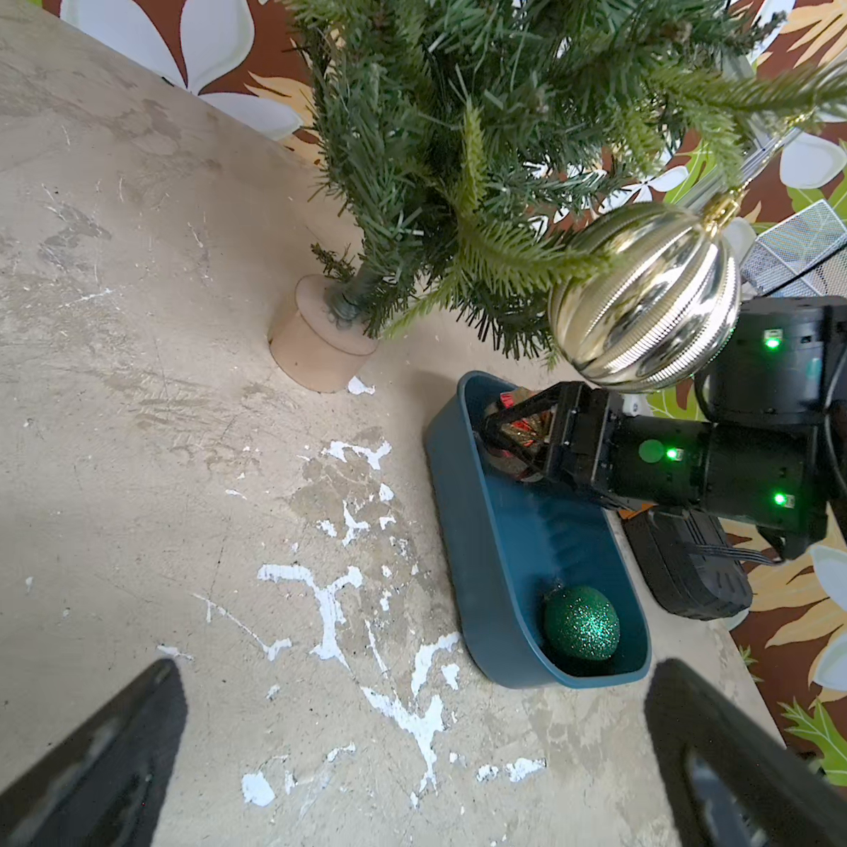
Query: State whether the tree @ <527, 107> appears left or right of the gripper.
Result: right
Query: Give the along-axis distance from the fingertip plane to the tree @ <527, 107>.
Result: 134 millimeters
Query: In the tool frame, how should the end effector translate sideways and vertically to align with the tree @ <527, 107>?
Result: right 39 millimeters / up 104 millimeters
